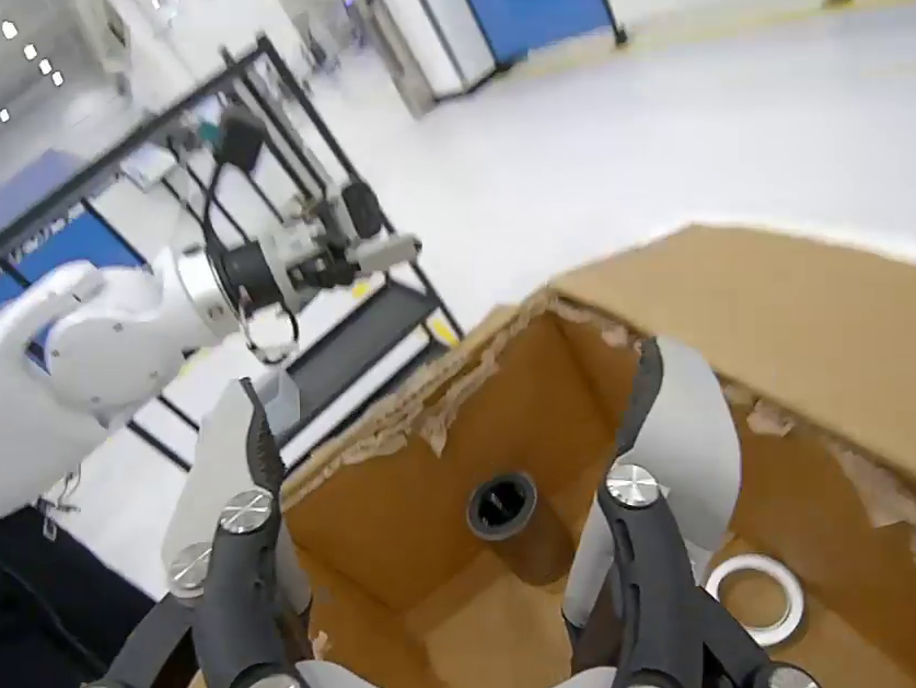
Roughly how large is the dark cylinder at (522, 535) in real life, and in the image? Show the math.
True size ≈ 8.3 cm
Opposite edges: (485, 482), (555, 581)
Size in the image = √((555 − 485)² + (581 − 482)²) = 121 px
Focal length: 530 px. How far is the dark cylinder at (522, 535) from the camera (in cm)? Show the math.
Depth = focal length × true size / size in the image = 530 × 8.3 / 121 = 36.4 cm
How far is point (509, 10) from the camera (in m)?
3.861
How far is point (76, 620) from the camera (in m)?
0.647
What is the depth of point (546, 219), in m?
2.223
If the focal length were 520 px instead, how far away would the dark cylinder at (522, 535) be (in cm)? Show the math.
Depth = focal length × true size / size in the image = 520 × 8.3 / 121 = 35.7 cm
